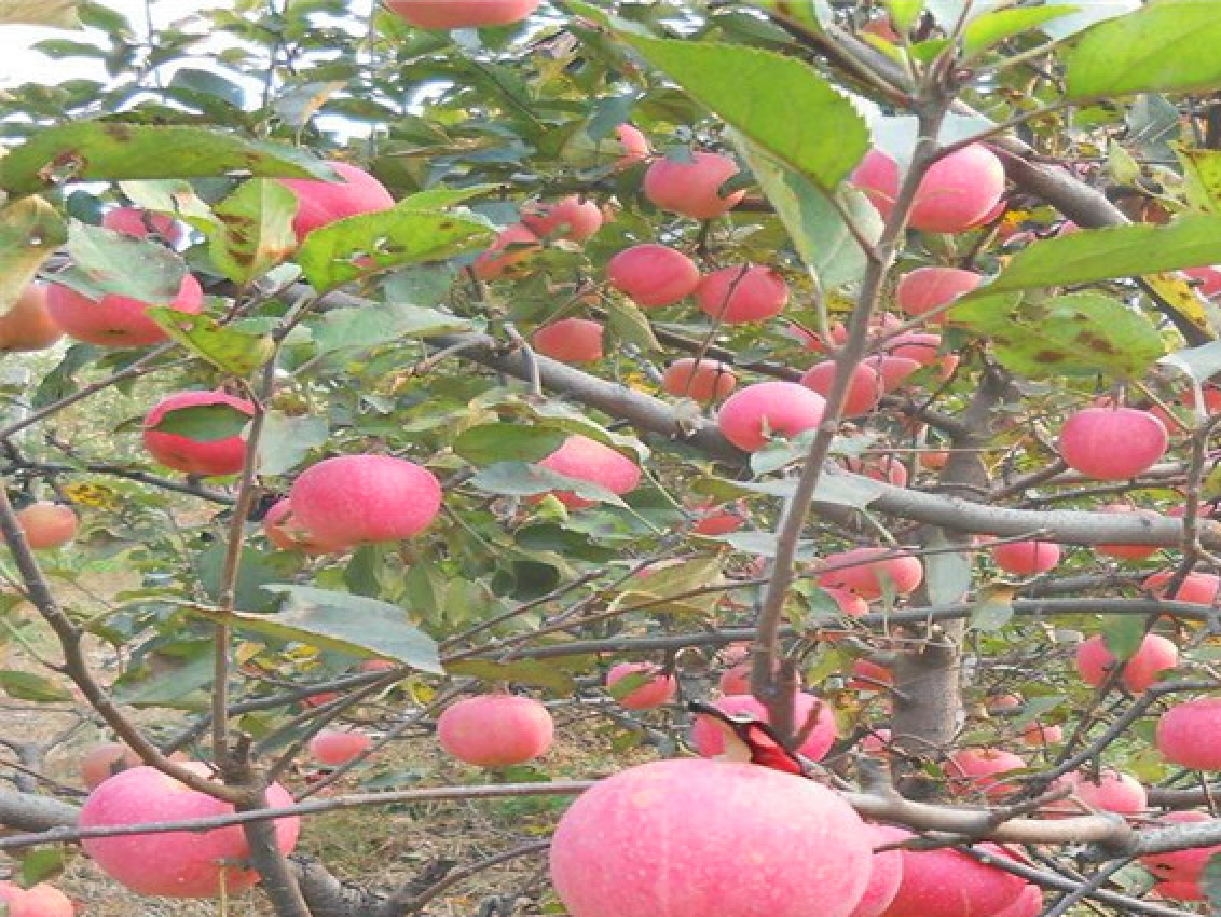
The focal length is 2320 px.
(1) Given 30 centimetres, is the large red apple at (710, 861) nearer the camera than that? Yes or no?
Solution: No
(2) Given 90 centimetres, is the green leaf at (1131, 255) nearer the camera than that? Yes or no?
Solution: Yes
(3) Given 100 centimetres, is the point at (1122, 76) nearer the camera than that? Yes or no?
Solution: Yes
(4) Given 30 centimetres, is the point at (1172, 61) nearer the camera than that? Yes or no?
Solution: No
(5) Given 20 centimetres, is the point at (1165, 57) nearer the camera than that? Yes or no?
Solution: No
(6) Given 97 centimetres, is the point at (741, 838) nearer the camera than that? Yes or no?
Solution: Yes
